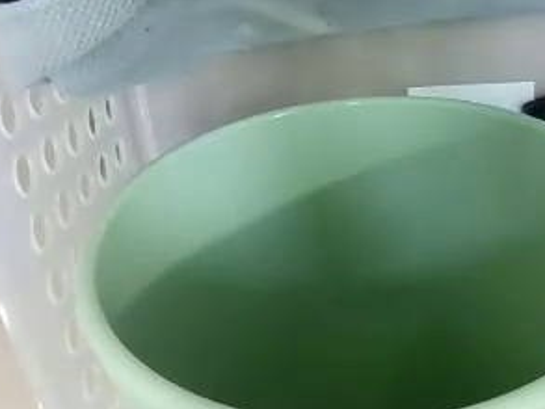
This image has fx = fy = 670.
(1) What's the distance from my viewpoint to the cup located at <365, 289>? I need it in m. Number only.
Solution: 0.131
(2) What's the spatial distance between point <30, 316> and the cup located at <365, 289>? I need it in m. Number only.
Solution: 0.068
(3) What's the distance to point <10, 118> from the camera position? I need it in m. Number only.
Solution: 0.126
